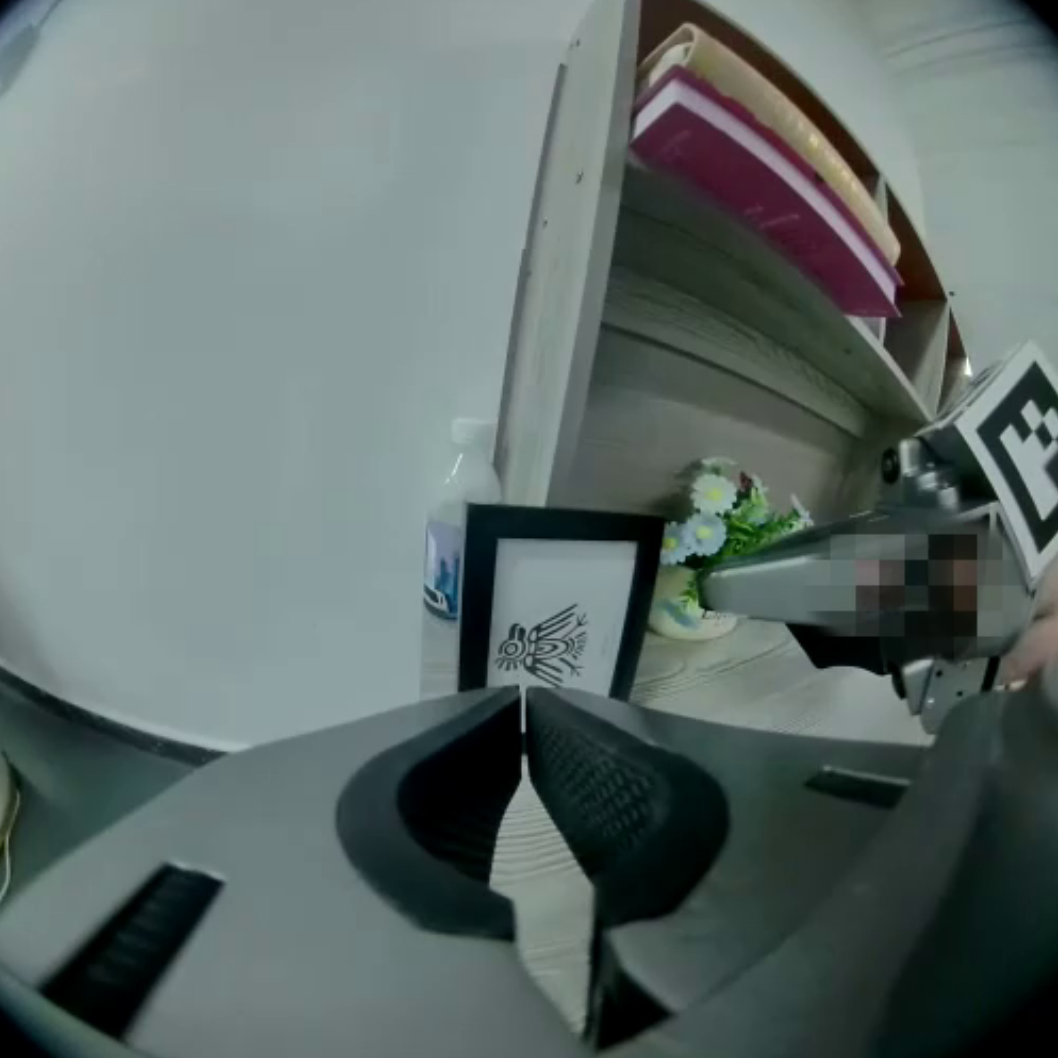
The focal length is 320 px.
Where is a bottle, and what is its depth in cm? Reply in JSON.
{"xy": [471, 482], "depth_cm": 24.7}
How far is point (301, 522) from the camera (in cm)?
26.6
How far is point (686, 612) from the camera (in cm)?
28.7
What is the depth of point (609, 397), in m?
0.289
